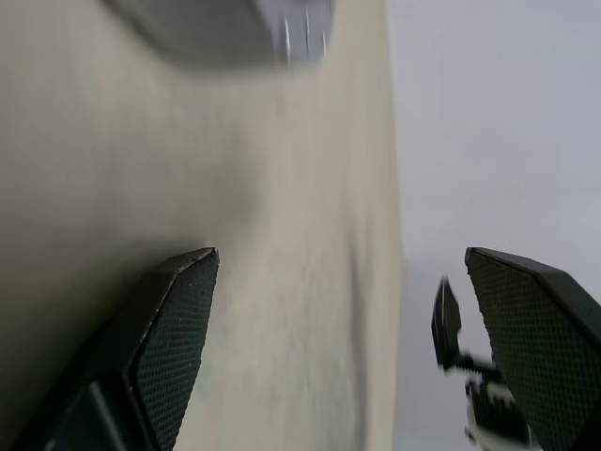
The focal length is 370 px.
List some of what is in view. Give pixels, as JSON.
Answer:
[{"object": "housing", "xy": [226, 28]}]

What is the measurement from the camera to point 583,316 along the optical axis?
0.208 ft

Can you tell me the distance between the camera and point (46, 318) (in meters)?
0.07

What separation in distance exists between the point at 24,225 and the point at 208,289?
1.44 inches

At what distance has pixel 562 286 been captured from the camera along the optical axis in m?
0.07

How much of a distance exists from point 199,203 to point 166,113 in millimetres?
25

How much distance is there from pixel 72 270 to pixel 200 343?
0.03m

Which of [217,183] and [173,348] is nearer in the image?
[173,348]

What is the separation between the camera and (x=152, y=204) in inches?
3.39

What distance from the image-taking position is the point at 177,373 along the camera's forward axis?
2.78 inches

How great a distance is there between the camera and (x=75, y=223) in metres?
0.07

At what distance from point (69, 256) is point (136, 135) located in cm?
2.9

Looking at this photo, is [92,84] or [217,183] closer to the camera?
[92,84]

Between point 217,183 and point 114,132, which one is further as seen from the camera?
point 217,183

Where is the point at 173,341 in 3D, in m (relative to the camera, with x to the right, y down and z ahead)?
(-0.024, 0.021, 0.068)

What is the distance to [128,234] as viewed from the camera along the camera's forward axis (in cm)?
8.0

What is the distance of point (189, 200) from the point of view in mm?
98

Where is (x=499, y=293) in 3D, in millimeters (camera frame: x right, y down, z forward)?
(47, 16, 87)
